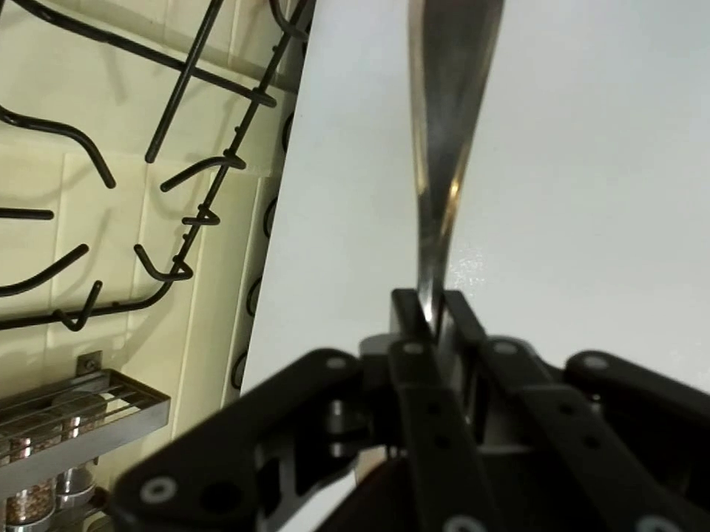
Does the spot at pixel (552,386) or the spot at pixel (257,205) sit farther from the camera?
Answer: the spot at pixel (257,205)
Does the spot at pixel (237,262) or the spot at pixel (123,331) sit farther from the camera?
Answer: the spot at pixel (237,262)
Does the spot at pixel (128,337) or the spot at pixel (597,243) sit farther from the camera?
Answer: the spot at pixel (128,337)
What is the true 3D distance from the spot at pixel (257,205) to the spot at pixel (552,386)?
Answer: 20.5 inches
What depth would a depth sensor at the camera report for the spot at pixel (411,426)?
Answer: 3.6 inches
